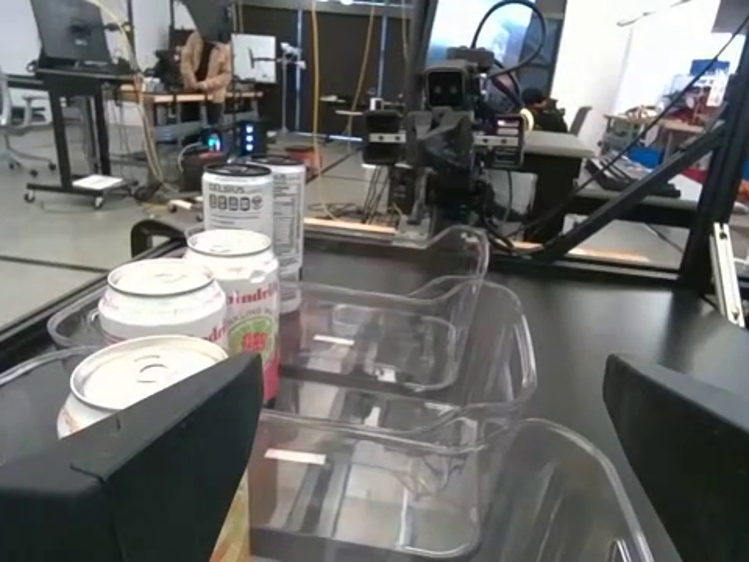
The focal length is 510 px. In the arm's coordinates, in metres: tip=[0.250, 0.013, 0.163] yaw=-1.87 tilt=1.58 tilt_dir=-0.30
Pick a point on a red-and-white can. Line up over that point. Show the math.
Red-and-white can: at (128, 372)
Going straight down, the gripper lands: below the image
Error right in the image ≈ -0.107 m
Error up in the image ≈ 0.066 m
Image right, in the arm's axes = (cos(yaw), sin(yaw)) = (cos(-1.87), sin(-1.87)) = (-0.295, -0.956)
Image up, in the arm's axes = (-sin(yaw), cos(yaw)) = (0.956, -0.295)
Move = error right * image right + error up * image up = -0.107 * (-0.295, -0.956) + 0.066 * (0.956, -0.295) = (0.095, 0.083) m
New position = tip + move = (0.250, 0.013) + (0.095, 0.083) = (0.345, 0.096) m
Distance to move = sqrt(0.095^2 + 0.083^2) = 0.126 m
Already lined up (within 0.02 m)? 0.126 >= 0.02, so no
